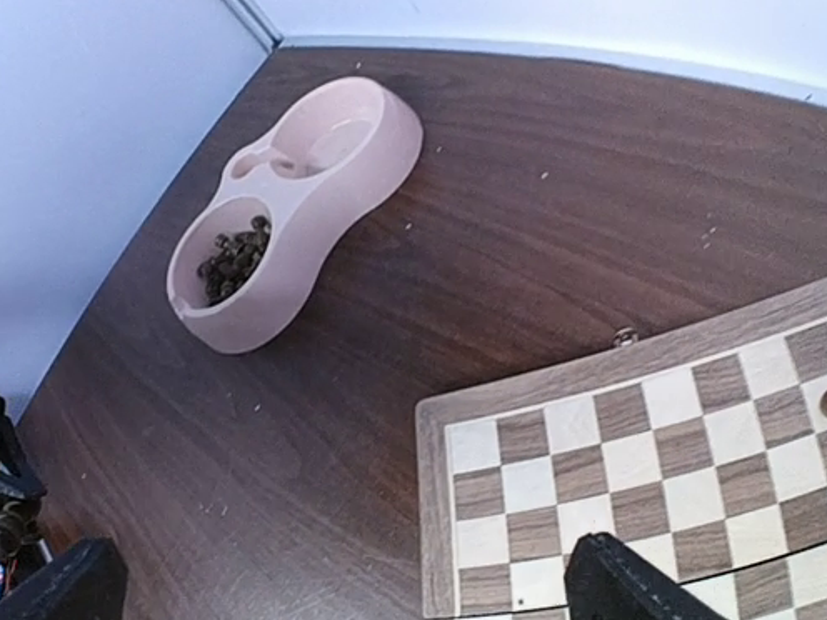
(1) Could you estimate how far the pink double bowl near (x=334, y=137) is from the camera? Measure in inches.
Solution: It's roughly 23 in from the lens.
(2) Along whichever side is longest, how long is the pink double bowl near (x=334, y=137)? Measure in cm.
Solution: It's 29 cm long.
